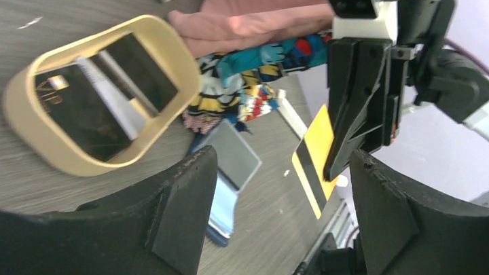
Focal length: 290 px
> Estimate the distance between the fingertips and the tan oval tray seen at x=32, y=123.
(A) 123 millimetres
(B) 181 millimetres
B
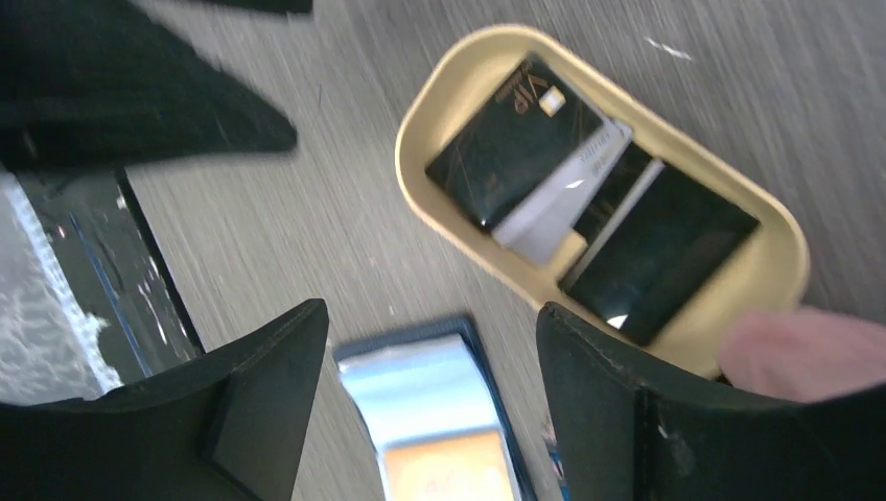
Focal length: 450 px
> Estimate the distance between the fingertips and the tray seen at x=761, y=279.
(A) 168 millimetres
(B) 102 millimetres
A
